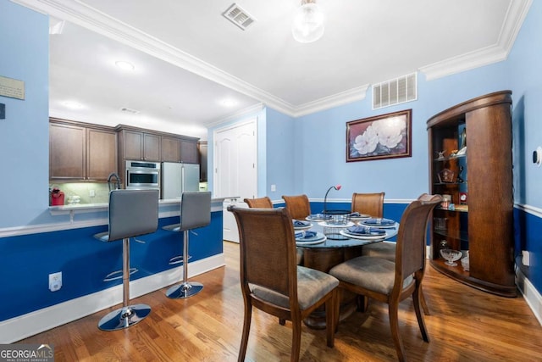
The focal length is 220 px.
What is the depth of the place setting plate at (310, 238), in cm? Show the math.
Endpoints: (294, 237), (326, 237)
Physical size ≈ 21.2 cm
Size in the image = 326 − 294 = 32 px
Depth = focal length × physical size / size in the image = 220 × 21.2 / 32 = 145.8 cm
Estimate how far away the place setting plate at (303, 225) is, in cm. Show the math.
Endpoints: (292, 223), (311, 225)
Physical size ≈ 17.1 cm
Size in the image = √((311 − 292)² + (225 − 223)²) = 19 px
Depth = focal length × physical size / size in the image = 220 × 17.1 / 19 = 198.0 cm
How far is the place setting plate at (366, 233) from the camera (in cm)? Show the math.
Endpoints: (341, 230), (386, 235)
Physical size ≈ 33.5 cm
Size in the image = √((386 − 341)² + (235 − 230)²) = 45 px
Depth = focal length × physical size / size in the image = 220 × 33.5 / 45 = 163.8 cm
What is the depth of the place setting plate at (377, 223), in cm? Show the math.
Endpoints: (358, 222), (396, 222)
Physical size ≈ 33.9 cm
Size in the image = 396 − 358 = 38 px
Depth = focal length × physical size / size in the image = 220 × 33.9 / 38 = 196.3 cm
